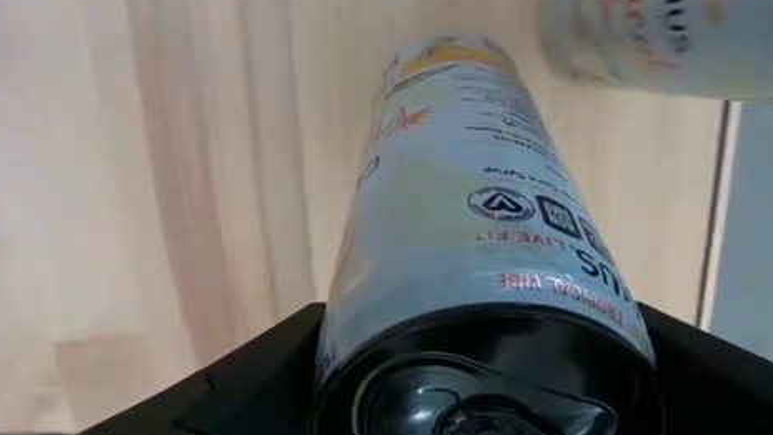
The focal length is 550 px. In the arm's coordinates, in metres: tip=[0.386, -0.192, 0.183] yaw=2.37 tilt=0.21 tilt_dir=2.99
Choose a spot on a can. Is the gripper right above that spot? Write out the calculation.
Can: pixel (488, 420)
Where the gripper would land: (483, 321)
Gap right in the picture ≈ -0.007 m
Gap up in the picture ≈ -0.003 m
Picture right, in the arm's axes = (cos(yaw), sin(yaw)) = (cos(2.37), sin(2.37)) = (-0.717, 0.697)
Picture up, in the arm's axes = (-sin(yaw), cos(yaw)) = (-0.697, -0.717)
Move = gap right · picture right + gap up · picture up = -0.007 · (-0.717, 0.697) + (-0.003) · (-0.697, -0.717) = (0.007, -0.003) m
Goal = tip + move = (0.386, -0.192) + (0.007, -0.003) = (0.393, -0.195) m
Length of the move = √(0.007² + (-0.003)²) = 0.008 m
Lined up (within 0.02 m)? 0.008 < 0.02, so yes
